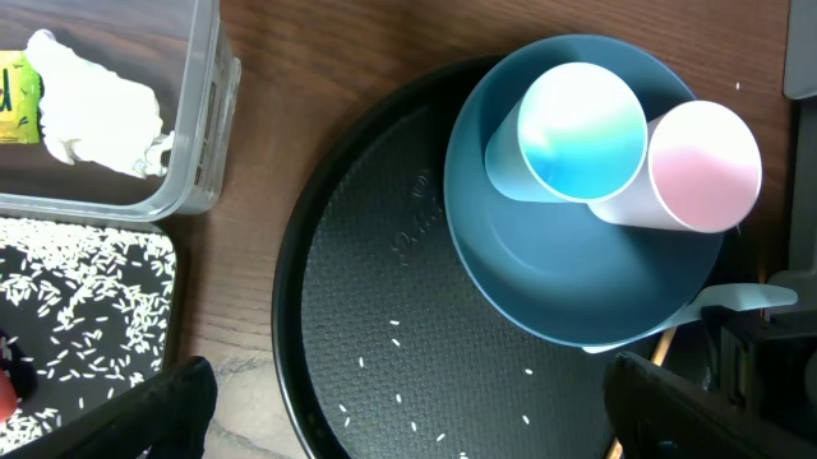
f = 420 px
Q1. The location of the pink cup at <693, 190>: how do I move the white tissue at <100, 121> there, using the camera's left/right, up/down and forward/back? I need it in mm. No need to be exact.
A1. Right 338 millimeters, down 39 millimeters and forward 1 millimeter

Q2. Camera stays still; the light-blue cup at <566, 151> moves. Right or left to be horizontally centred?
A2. Left

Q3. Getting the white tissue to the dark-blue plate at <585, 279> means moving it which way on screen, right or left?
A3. Right

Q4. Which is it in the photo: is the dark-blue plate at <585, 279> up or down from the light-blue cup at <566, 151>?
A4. Down

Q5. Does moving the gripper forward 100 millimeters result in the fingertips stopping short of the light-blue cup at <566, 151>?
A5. Yes

